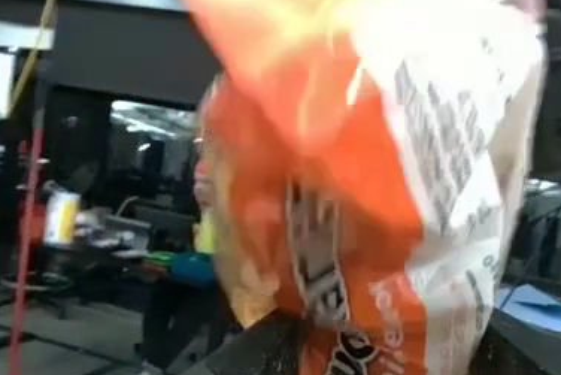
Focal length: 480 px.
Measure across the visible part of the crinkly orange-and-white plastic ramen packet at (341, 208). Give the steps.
True size ≈ 6.2 cm
Opposite edges: (217, 234), (524, 171)
Apparent size = √((524 - 217)² + (234 - 171)²) = 313 px
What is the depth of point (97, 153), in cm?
355.3
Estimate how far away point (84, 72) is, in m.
3.390
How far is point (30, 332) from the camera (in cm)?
296.4
